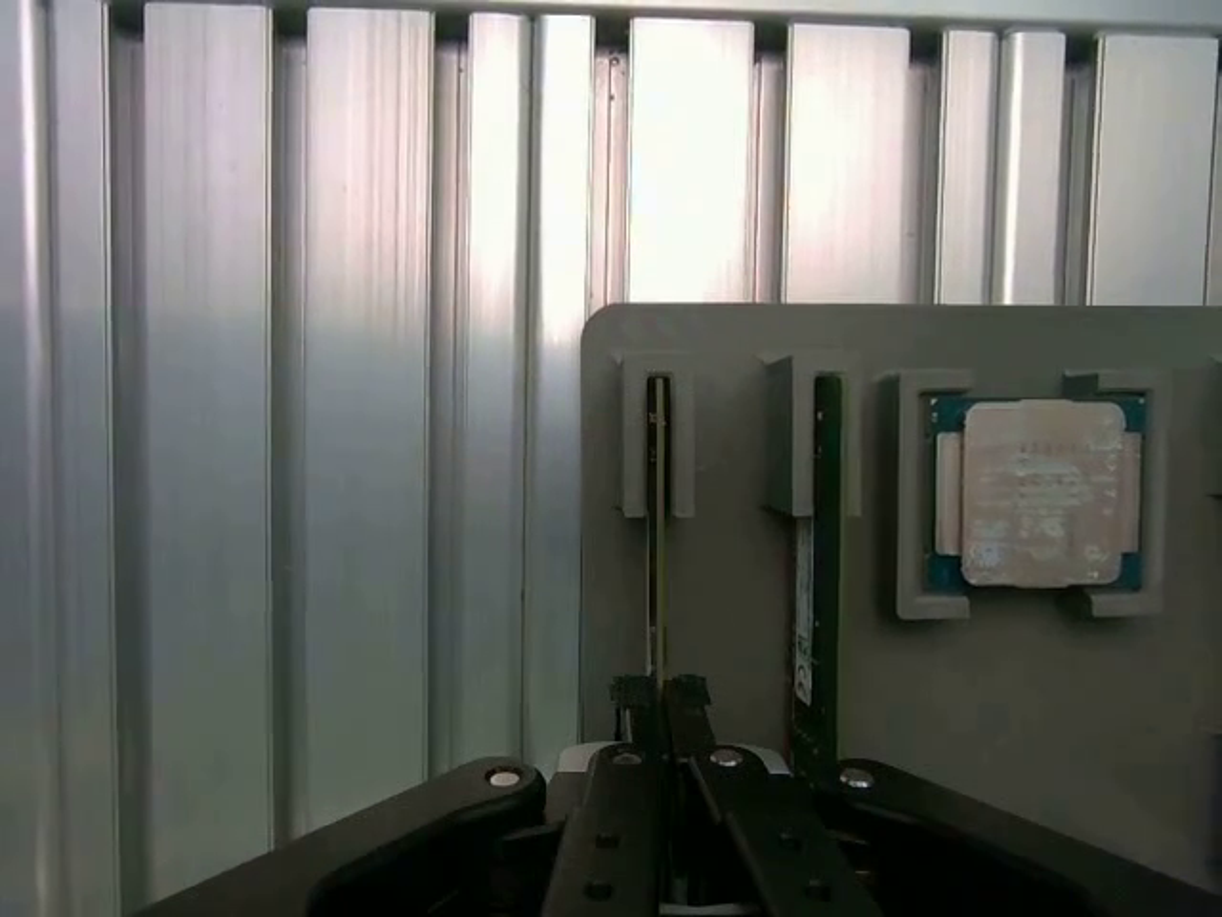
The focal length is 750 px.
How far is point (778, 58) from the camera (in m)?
0.192
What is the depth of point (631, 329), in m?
0.183
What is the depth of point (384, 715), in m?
0.192
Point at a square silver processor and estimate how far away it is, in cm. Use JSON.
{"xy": [1045, 511], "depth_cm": 17.2}
